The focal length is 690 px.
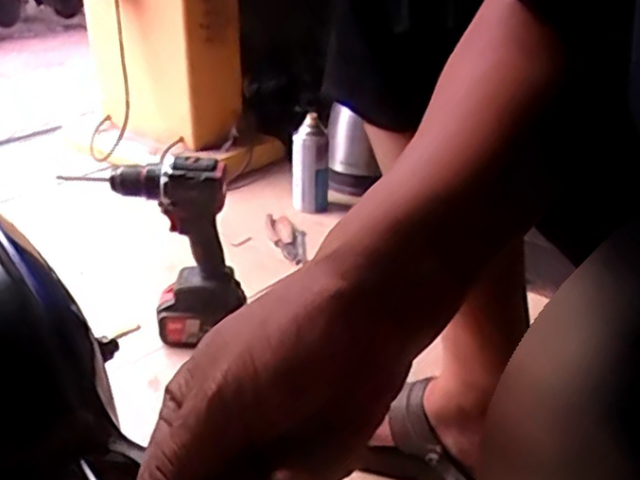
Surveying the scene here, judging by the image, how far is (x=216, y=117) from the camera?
1381 mm

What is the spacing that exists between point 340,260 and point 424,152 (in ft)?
0.29

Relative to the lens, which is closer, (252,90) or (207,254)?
(207,254)

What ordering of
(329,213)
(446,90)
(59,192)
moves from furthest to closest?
(59,192) > (329,213) > (446,90)

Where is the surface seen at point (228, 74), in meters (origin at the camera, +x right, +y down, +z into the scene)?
(-0.185, -0.334, 1.385)

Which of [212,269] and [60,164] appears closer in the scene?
[212,269]

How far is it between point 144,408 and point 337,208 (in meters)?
0.59

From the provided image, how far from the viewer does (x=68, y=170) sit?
1466 mm

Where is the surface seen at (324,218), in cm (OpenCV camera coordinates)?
(0.8, -3.8, 123.1)

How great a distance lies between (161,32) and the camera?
1.45 meters

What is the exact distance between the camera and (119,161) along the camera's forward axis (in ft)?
4.76

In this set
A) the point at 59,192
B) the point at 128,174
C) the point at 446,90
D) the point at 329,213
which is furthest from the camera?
the point at 59,192

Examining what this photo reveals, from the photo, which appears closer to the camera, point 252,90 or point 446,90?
point 446,90

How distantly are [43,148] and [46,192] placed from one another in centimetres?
18.1

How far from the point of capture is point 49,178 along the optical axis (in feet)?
4.74

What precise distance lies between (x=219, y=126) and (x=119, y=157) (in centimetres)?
23.4

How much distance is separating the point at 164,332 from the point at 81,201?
2.130ft

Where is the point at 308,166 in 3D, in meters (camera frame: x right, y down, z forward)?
(-0.020, -0.131, 1.233)

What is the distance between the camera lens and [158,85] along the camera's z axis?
4.899 ft

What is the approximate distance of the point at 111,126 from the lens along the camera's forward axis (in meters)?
1.50

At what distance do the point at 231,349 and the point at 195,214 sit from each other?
1.826 feet

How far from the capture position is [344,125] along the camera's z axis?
1.32m

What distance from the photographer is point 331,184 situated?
134.5cm
